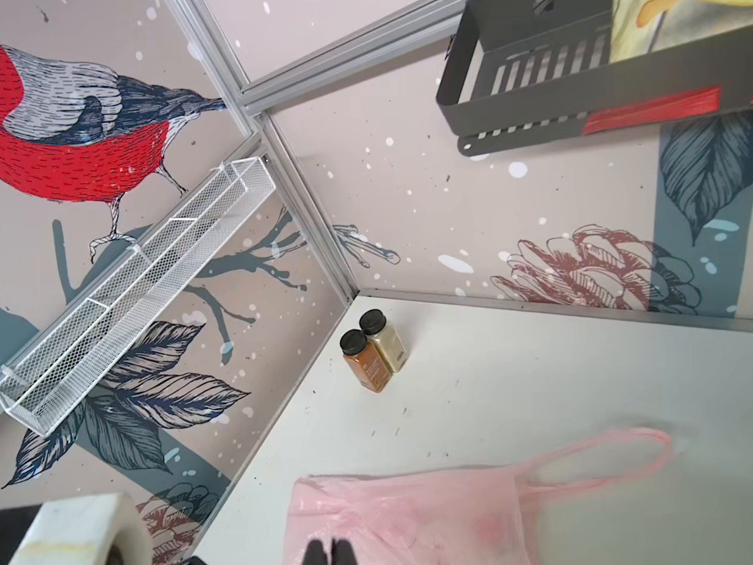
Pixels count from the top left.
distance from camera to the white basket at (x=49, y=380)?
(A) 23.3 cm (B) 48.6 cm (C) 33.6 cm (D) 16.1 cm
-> B
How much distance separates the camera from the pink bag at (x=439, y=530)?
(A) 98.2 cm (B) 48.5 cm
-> B
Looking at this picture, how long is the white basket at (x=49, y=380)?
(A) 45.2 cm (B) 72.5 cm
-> A
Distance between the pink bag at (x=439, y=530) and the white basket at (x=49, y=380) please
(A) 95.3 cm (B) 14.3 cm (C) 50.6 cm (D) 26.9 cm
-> C
